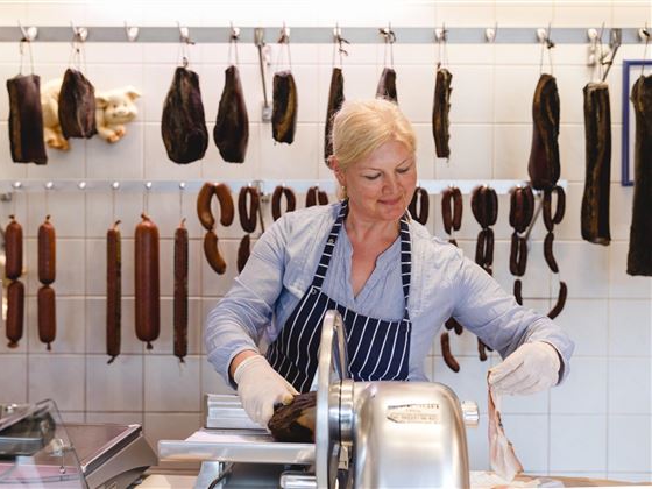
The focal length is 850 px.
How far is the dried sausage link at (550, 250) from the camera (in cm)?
370.5
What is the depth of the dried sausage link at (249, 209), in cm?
360.5
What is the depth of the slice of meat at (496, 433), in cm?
197.6
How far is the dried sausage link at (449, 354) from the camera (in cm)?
374.4
